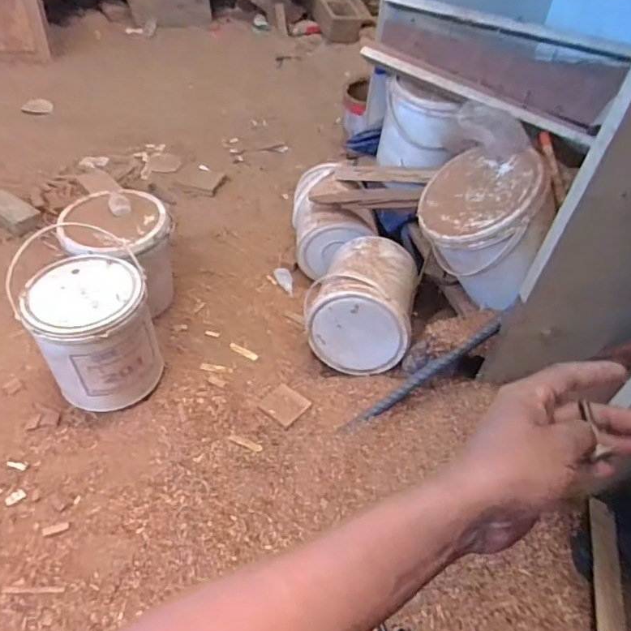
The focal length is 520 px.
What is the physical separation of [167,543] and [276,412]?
10.70 inches

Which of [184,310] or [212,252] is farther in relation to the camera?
[212,252]

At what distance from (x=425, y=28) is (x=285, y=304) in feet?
1.97

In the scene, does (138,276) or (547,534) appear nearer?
(547,534)

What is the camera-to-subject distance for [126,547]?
2.422 ft

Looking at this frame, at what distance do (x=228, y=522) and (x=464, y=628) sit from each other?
35.6 cm

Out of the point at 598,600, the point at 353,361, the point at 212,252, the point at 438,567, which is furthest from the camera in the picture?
the point at 212,252

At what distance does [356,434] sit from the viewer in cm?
82.9

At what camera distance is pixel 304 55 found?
2283 mm

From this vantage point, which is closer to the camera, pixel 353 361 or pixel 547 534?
pixel 547 534

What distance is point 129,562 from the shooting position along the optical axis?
72.2 centimetres

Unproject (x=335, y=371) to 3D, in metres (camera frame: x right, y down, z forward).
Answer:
(0.037, 0.105, 0.972)

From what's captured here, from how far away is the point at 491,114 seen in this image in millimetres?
784

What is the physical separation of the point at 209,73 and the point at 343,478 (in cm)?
191.2

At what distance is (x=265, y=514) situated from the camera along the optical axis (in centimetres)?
77.6

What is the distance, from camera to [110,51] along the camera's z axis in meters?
2.28

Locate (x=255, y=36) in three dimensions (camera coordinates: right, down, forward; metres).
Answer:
(-0.275, -1.271, 2.433)

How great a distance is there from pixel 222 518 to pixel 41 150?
54.28 inches

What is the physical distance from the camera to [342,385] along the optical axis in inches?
37.06

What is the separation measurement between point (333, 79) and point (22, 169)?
1.19 m

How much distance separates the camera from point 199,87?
2.07 m

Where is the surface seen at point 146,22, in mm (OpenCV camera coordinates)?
(-741, -1283, 2352)

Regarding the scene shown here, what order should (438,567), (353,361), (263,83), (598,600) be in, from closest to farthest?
(438,567), (598,600), (353,361), (263,83)
